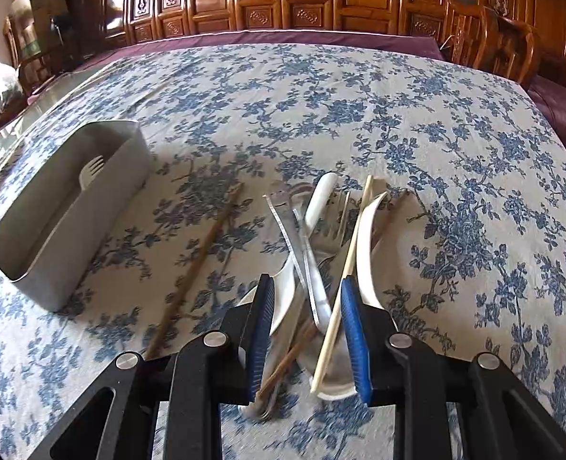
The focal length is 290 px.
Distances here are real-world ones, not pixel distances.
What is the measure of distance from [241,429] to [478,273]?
0.201m

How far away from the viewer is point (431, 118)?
0.322m

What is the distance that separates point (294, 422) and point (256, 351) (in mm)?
104

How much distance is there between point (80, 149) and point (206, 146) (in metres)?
0.173

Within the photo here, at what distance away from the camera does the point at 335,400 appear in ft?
0.500

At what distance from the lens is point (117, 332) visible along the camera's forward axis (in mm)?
188

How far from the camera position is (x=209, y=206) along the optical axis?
257 millimetres

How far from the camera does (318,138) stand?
0.306m

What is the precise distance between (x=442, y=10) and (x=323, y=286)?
1.198 m

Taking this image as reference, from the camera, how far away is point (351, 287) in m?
0.113

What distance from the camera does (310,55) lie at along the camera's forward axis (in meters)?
0.483

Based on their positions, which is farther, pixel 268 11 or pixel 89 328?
pixel 268 11

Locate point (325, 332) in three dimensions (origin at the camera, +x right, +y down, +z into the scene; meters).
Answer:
(0.025, 0.063, 0.171)

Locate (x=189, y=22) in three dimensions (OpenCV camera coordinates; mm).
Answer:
(-484, -995, 1117)

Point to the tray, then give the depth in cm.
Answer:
(66, 220), 19.4 cm

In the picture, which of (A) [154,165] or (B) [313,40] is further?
(B) [313,40]

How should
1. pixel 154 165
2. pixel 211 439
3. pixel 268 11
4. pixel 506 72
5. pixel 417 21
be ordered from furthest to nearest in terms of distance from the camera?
pixel 268 11, pixel 417 21, pixel 506 72, pixel 154 165, pixel 211 439

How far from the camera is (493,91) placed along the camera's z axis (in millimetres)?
379
